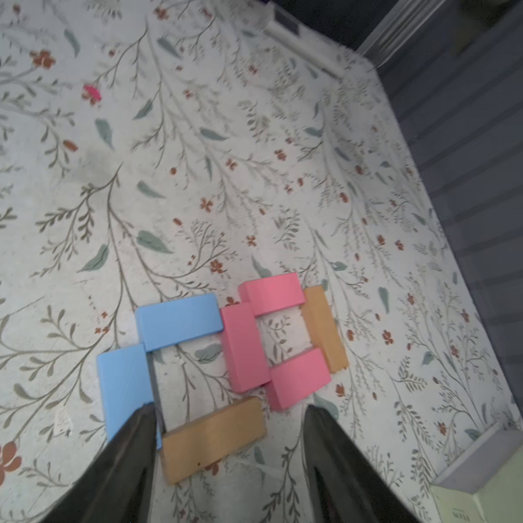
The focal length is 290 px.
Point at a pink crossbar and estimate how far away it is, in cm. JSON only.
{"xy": [300, 375], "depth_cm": 24.8}
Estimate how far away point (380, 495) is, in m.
0.062
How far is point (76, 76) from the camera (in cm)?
25.8
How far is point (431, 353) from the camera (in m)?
0.367
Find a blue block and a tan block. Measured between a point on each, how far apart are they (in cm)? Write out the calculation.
Blue block: at (173, 322), depth ≈ 21.1 cm
Tan block: at (228, 429), depth ≈ 20.5 cm
Gap across the image ≈ 8.0 cm
Depth gap = 21.1 - 20.5 = 0.6 cm
Distance = √(gap across the image² + depth gap²) = √(8.0² + 0.6²) = 8.0 cm
